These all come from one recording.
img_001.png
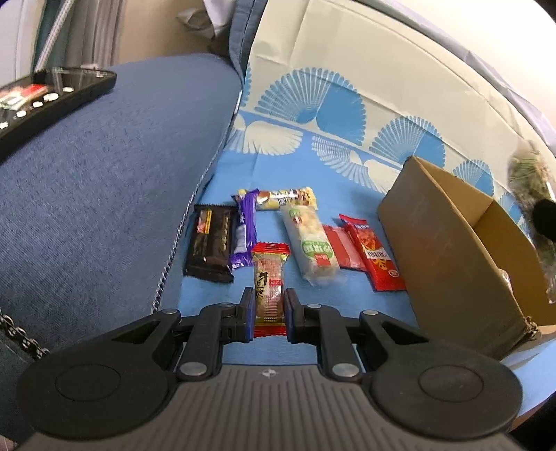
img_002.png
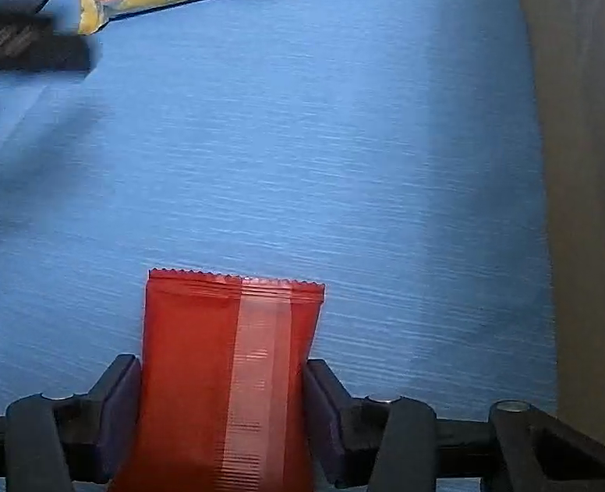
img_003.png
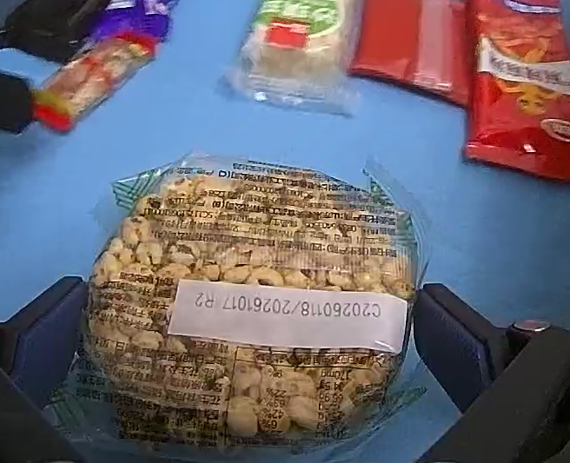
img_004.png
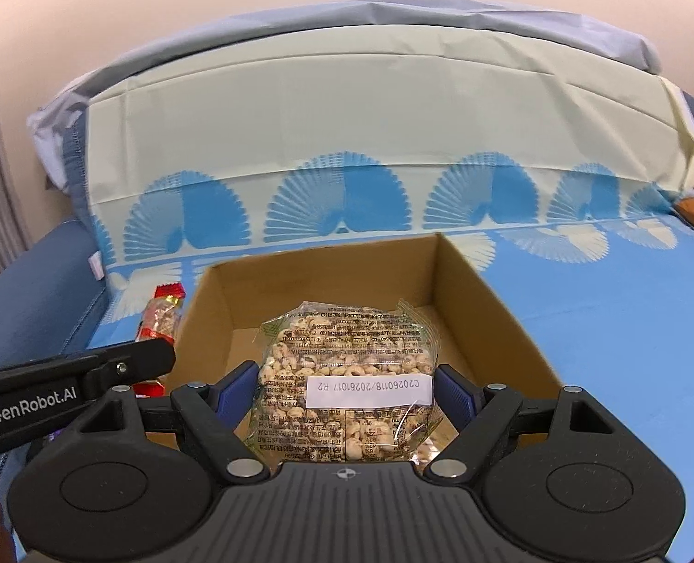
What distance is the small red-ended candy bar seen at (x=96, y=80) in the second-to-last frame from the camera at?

approx. 0.272 meters

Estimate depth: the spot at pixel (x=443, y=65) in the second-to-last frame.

approx. 0.287 meters

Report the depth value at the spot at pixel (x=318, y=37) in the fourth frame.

approx. 0.530 meters

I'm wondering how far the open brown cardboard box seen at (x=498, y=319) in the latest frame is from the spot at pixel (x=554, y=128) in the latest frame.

approx. 0.594 meters

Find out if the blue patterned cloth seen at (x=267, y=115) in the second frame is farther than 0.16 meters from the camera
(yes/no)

yes

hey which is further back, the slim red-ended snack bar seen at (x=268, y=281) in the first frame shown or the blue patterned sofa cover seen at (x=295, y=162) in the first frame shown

the blue patterned sofa cover

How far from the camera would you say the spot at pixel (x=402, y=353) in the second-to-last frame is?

approx. 0.132 meters

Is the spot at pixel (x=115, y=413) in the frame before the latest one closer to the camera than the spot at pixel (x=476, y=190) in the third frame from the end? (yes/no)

yes

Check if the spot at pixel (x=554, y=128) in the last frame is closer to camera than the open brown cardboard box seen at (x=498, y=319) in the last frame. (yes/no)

no

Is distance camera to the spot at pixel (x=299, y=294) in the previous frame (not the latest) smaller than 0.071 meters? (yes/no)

no

